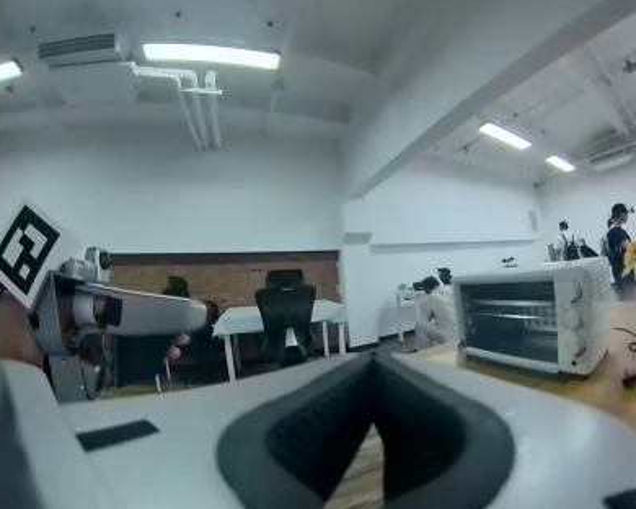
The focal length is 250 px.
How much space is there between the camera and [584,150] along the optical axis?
119.60 inches

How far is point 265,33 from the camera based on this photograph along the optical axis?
1.96 metres

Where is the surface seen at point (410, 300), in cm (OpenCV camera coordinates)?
(134.5, 71.7, 345.4)

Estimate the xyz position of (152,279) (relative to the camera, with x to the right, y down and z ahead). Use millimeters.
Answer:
(-2068, 334, 2934)

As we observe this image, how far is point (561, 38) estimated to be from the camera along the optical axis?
0.57 metres

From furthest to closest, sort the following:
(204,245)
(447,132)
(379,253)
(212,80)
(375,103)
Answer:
(379,253), (204,245), (375,103), (212,80), (447,132)

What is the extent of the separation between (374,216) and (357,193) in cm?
60.0

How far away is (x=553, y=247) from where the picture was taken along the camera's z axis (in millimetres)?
3448

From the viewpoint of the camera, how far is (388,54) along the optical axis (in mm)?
2042

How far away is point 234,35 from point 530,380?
324.7cm

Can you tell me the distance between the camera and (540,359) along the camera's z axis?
43.9cm

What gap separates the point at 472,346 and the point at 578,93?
4.48 m

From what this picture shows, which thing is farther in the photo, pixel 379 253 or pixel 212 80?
pixel 379 253

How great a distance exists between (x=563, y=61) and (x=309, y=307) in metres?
4.28

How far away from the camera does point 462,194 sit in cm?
396.2

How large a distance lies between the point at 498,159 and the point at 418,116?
11.858 feet

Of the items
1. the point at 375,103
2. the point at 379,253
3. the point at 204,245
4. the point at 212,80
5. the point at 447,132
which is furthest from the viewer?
the point at 379,253

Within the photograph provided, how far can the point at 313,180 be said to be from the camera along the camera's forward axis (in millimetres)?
3403

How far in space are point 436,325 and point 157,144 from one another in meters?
4.09

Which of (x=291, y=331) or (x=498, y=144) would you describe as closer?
(x=291, y=331)

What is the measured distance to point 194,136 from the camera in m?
2.69

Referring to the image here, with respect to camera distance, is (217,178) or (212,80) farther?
(217,178)

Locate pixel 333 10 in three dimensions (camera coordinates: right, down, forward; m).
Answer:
(0.007, -2.285, 1.708)
